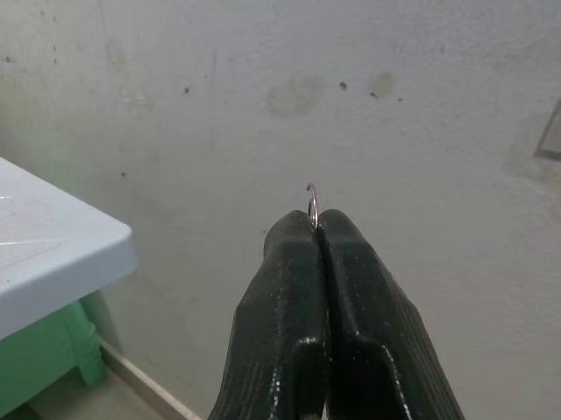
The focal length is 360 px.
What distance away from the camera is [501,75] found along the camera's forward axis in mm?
291

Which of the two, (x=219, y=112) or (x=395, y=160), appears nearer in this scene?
(x=395, y=160)

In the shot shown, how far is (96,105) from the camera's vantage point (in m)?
0.668

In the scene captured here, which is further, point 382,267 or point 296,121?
point 296,121

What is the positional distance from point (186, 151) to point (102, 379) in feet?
2.603

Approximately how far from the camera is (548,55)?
27.1 cm

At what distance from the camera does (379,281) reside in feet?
0.218

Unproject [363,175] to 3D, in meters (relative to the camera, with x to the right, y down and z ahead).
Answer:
(0.091, -0.032, 0.389)

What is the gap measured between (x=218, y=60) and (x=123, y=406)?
0.918m

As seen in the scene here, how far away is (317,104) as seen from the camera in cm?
39.5

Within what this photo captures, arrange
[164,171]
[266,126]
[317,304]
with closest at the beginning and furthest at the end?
[317,304]
[266,126]
[164,171]

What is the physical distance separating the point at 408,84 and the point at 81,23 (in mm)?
566

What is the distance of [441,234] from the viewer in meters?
0.360

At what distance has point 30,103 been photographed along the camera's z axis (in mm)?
842

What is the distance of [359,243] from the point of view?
7.7 centimetres

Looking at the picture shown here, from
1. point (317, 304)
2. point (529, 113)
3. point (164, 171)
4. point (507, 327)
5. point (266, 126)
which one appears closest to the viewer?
point (317, 304)

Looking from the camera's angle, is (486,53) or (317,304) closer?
(317,304)

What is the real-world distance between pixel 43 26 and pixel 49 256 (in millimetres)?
589

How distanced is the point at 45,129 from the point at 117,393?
705 mm

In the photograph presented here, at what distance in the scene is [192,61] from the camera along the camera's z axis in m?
0.484

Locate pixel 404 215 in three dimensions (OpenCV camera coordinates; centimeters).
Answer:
(13.1, 1.2, 37.6)

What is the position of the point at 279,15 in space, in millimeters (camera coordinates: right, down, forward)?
(-1, -206, 388)

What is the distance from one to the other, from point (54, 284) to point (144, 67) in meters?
0.368
